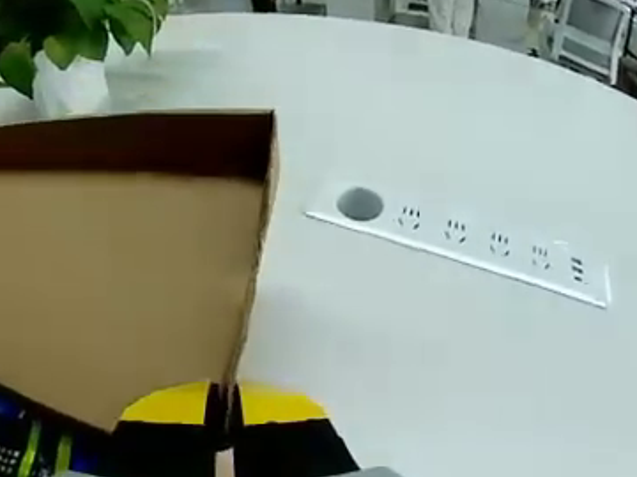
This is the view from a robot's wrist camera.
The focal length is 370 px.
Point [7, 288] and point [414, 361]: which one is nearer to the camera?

Point [7, 288]

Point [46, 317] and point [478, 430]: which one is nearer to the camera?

Point [46, 317]

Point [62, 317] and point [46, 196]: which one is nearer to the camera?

Point [62, 317]

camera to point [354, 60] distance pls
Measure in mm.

542 millimetres

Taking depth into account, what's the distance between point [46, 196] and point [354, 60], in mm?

493 millimetres

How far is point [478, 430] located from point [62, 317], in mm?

245 millimetres

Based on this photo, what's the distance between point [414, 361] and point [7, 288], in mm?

250 millimetres

